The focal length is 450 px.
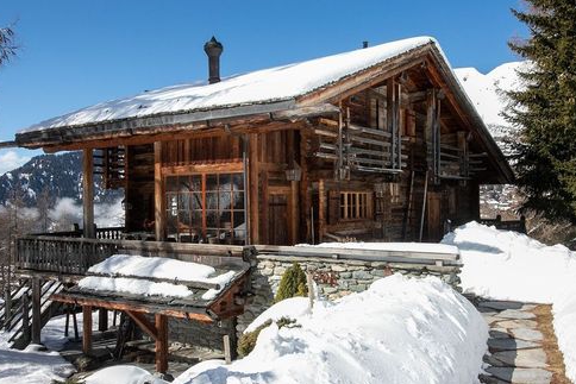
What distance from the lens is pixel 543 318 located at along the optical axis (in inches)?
290

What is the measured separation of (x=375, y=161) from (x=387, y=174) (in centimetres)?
153

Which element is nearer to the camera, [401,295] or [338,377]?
[338,377]

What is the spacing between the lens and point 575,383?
4.47 metres

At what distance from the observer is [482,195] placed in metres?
43.9

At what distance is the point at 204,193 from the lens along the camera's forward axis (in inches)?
455

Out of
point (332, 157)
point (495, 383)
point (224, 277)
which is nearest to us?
point (495, 383)

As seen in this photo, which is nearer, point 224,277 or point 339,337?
point 339,337

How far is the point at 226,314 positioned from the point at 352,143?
642cm

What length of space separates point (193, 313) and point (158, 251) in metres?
2.54

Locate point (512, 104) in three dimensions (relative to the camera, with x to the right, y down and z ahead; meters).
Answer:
(9.30, -3.65, 18.32)

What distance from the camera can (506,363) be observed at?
17.7 ft

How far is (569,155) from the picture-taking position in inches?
611

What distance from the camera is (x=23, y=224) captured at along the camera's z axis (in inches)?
1986

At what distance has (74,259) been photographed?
39.3ft

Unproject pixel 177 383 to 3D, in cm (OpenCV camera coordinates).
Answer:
(-82, 143, 339)

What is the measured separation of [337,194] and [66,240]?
24.2 feet

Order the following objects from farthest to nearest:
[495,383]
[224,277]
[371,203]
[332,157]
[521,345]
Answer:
[371,203]
[332,157]
[224,277]
[521,345]
[495,383]

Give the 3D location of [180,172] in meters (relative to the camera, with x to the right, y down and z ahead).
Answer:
(-2.82, -0.50, 11.87)

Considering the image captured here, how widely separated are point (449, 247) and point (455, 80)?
9036 mm

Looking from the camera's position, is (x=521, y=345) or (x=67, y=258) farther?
(x=67, y=258)

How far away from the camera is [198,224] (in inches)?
460

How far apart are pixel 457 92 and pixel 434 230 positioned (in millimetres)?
5371
